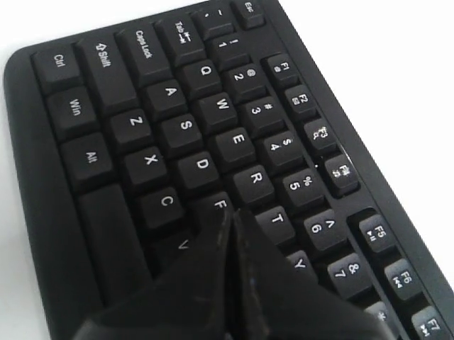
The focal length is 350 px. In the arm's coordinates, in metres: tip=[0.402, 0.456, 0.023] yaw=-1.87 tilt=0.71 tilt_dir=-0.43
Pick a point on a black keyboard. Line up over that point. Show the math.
Black keyboard: at (153, 122)
Going straight down, the gripper lands at: (226, 256)
Offset right in the picture: about -0.032 m
Offset up in the picture: about 0.056 m
Picture right, in the arm's axes = (cos(yaw), sin(yaw)) = (cos(-1.87), sin(-1.87)) = (-0.295, -0.956)
Picture up, in the arm's axes = (-sin(yaw), cos(yaw)) = (0.956, -0.295)
Move = offset right * picture right + offset up * picture up = -0.032 * (-0.295, -0.956) + 0.056 * (0.956, -0.295) = (0.063, 0.014) m
Target = tip + move = (0.402, 0.456) + (0.063, 0.014) = (0.465, 0.470) m
Length of the move = sqrt(0.063^2 + 0.014^2) = 0.065 m
Lined up before the move (within 0.02 m)? 0.065 >= 0.02, so no
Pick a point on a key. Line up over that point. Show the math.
Key: at (69, 106)
Going straight down, the gripper lands at: (226, 256)
Offset right in the picture: about -0.066 m
Offset up in the picture: about 0.060 m
Picture right, in the arm's axes = (cos(yaw), sin(yaw)) = (cos(-1.87), sin(-1.87)) = (-0.295, -0.956)
Picture up, in the arm's axes = (-sin(yaw), cos(yaw)) = (0.956, -0.295)
Move = offset right * picture right + offset up * picture up = -0.066 * (-0.295, -0.956) + 0.060 * (0.956, -0.295) = (0.077, 0.045) m
Target = tip + move = (0.402, 0.456) + (0.077, 0.045) = (0.479, 0.501) m
Length of the move = sqrt(0.077^2 + 0.045^2) = 0.089 m
Lined up before the move (within 0.02 m)? 0.089 >= 0.02, so no
